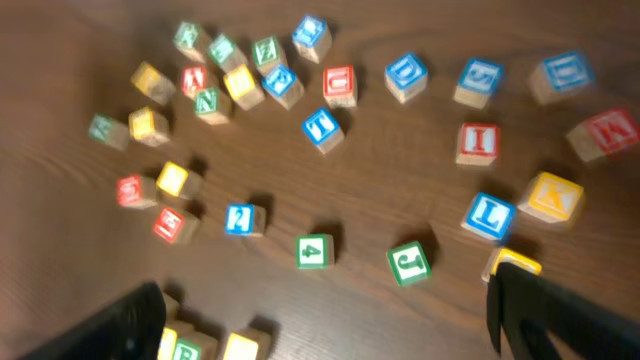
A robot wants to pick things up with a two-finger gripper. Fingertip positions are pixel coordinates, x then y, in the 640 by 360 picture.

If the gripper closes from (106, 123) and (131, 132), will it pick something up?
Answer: Yes

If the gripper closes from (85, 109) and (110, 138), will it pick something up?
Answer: No

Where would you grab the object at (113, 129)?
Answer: [[107, 152], [123, 116]]

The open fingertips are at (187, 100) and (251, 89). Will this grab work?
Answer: No

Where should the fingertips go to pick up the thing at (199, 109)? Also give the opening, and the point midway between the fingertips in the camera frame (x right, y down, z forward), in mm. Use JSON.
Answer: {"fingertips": [[191, 103], [223, 86]], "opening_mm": 48, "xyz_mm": [-136, -104, 401]}

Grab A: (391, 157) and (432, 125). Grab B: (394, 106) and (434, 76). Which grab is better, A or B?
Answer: B

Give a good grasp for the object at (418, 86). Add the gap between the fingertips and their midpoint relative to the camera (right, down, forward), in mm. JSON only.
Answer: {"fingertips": [[383, 98], [428, 66]], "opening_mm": 55, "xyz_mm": [92, -99, 334]}

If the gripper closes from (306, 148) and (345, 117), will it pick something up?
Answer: Yes

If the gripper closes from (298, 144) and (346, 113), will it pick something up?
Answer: Yes

